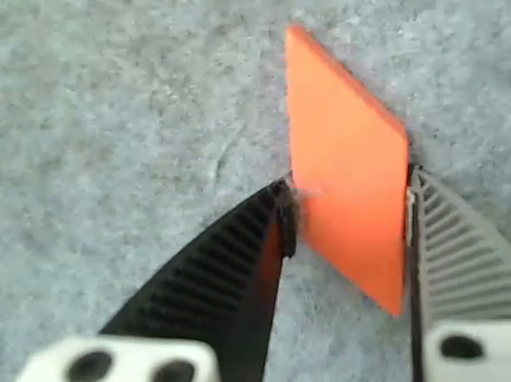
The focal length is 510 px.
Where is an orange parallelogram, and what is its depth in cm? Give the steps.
Location: (349, 144)
Opposite edges: (293, 173), (406, 166)
Size in the image = √((406 - 293)² + (173 - 166)²) = 113 px
True size ≈ 2.5 cm
Depth = focal length · true size / size in the image = 510 · 2.5 / 113 = 11.3 cm
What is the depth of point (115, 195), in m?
0.121
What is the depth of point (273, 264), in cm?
11.0
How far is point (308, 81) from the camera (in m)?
0.104
